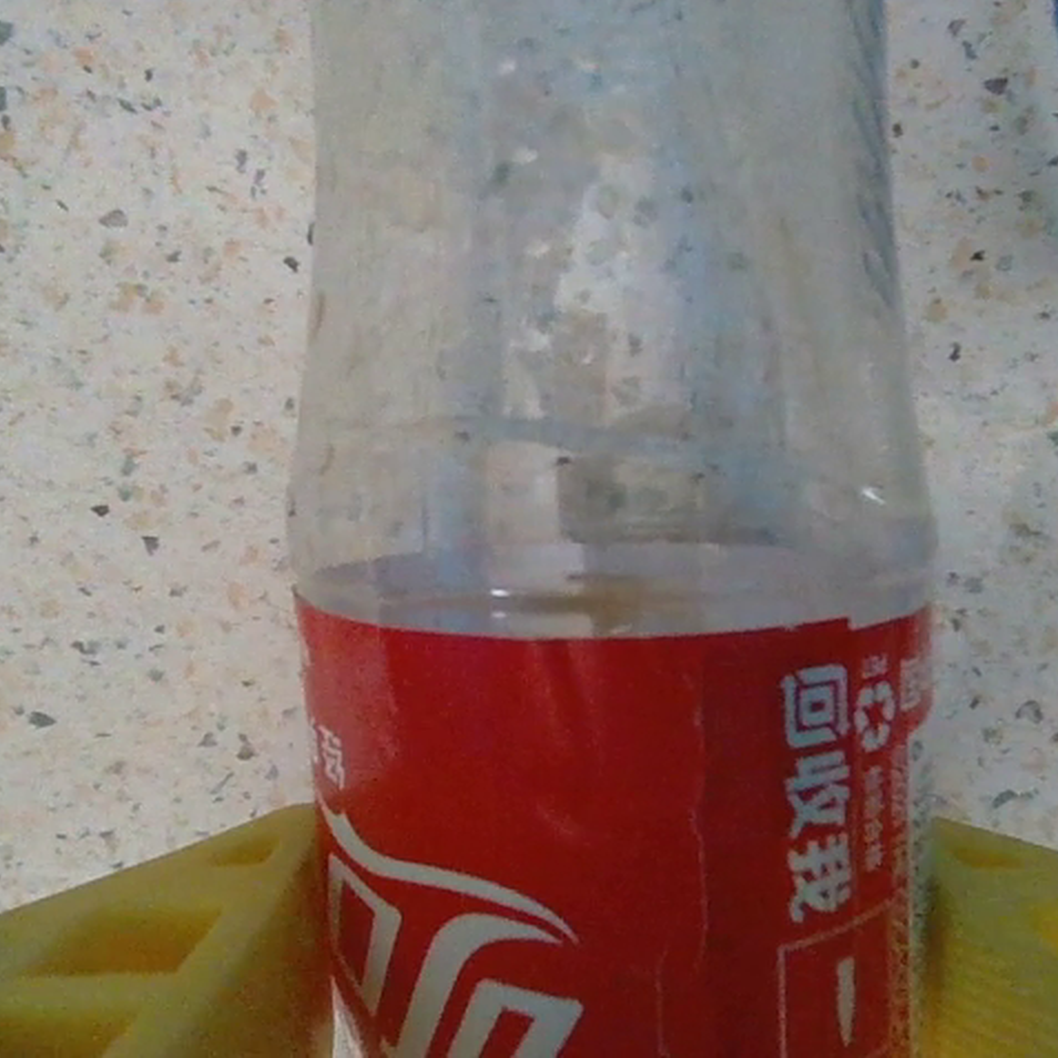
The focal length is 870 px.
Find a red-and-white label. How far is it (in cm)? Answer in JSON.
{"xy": [611, 848], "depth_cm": 6.1}
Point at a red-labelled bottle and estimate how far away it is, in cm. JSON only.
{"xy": [502, 635], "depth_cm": 6.2}
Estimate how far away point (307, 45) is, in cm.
11.5
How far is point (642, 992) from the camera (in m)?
0.061
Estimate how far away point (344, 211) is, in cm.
11.7
